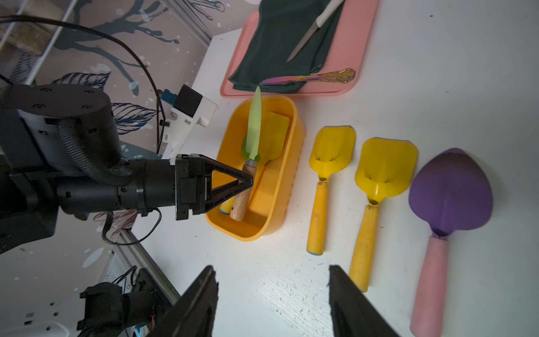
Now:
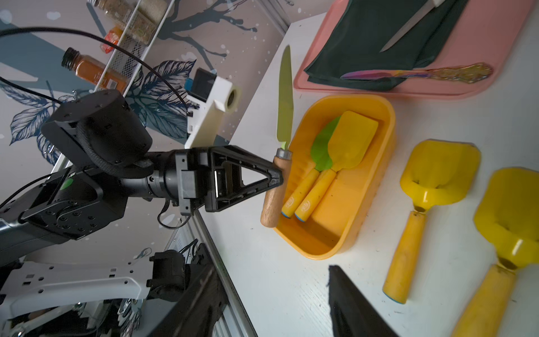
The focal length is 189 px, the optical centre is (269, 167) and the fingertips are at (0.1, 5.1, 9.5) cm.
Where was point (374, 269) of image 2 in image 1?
[300, 237]
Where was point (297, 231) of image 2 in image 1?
[235, 223]
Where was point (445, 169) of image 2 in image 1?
[335, 146]
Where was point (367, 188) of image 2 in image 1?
[283, 170]
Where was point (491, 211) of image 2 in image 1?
[362, 169]
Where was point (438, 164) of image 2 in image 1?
[331, 143]
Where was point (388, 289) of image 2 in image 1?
[310, 247]
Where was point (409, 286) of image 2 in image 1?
[323, 240]
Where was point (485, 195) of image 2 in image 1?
[360, 160]
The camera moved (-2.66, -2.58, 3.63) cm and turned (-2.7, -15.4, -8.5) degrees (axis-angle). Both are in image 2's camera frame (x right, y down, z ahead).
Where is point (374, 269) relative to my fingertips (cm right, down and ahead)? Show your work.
Match in image 1: (300, 237)
Lens distortion: small
Without the rotation = (300, 237) rotated by (2.7, 15.4, 8.5) degrees = (344, 240)
Shift in x = 344 - 374 = -30 px
Pixels from centre = 344 - 269 = 75 px
Depth = (focal length * move right - pixels from centre * move ahead) / shift = (189 * (-2.66) - 75 * 3.63) / (-30) = (-502.74 - 272.25) / (-30) = -774.99 / (-30) = 25.8 cm
Right of the camera: about 14.2 cm
Down from the camera: about 13.0 cm
From the fingertips = (right, down, depth) - fingertips = (14.2, 13.0, 25.8) - (0.1, 5.1, 9.5) = (14.1, 7.9, 16.3) cm
Between the fingers? no
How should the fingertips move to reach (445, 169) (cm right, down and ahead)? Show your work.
Match in image 1: (335, 146)
Lens distortion: small
Without the rotation = (335, 146) rotated by (2.7, 15.4, 8.5) degrees = (404, 149)
Shift in x = 404 - 445 = -41 px
Pixels from centre = 404 - 269 = 135 px
Depth = (focal length * move right - pixels from centre * move ahead) / shift = (189 * (-2.66) - 135 * 3.63) / (-41) = (-502.74 - 490.05) / (-41) = -992.79 / (-41) = 24.2 cm
Right of the camera = (x - centre x) * depth / focal length = (445 - 269) * 24.2 / 189 = 22.5 cm
Down from the camera = (y - centre y) * depth / focal length = (169 - 167) * 24.2 / 189 = 0.3 cm
From the fingertips = (right, down, depth) - fingertips = (22.5, 0.3, 24.2) - (0.1, 5.1, 9.5) = (22.4, -4.8, 14.7) cm
Between the fingers? no
